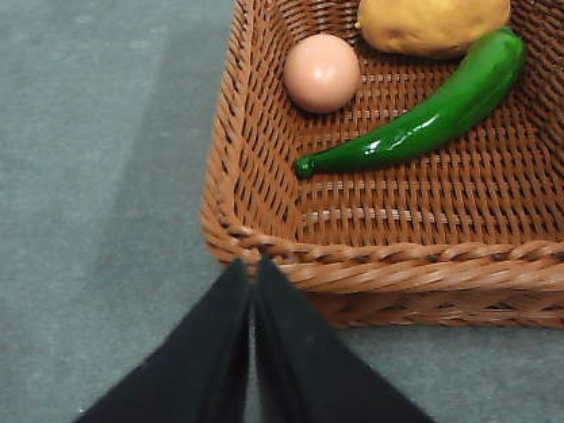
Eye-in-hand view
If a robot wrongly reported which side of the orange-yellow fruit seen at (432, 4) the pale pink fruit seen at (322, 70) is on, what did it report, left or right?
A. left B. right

B

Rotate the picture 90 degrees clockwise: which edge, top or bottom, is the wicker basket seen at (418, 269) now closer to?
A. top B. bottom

B

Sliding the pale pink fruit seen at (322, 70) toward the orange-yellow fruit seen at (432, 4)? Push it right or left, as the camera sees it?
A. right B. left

A

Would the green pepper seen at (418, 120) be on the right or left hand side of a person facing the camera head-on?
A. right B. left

B

